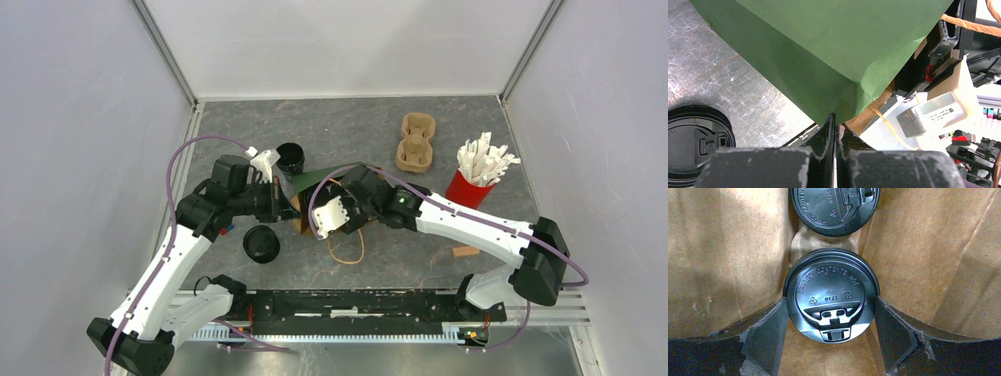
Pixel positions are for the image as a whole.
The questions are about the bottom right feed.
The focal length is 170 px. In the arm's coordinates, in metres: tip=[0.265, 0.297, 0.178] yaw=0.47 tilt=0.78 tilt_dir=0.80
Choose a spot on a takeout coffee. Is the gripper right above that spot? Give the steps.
Takeout coffee: pixel (831, 292)
Spot straight below the gripper: (831, 301)
Error right in the image ≈ -0.001 m
Error up in the image ≈ 0.012 m
Image right, in the arm's axes = (cos(yaw), sin(yaw)) = (cos(0.47), sin(0.47)) = (0.892, 0.453)
Image up, in the arm's axes = (-sin(yaw), cos(yaw)) = (-0.453, 0.892)
Move = error right × image right + error up × image up = -0.001 × (0.892, 0.453) + 0.012 × (-0.453, 0.892) = (-0.006, 0.010) m
New position = tip + move = (0.265, 0.297) + (-0.006, 0.010) = (0.259, 0.307) m
Distance to move = √((-0.006)² + 0.010²) = 0.012 m
Lined up (within 0.02 m)? 0.012 < 0.02, so yes
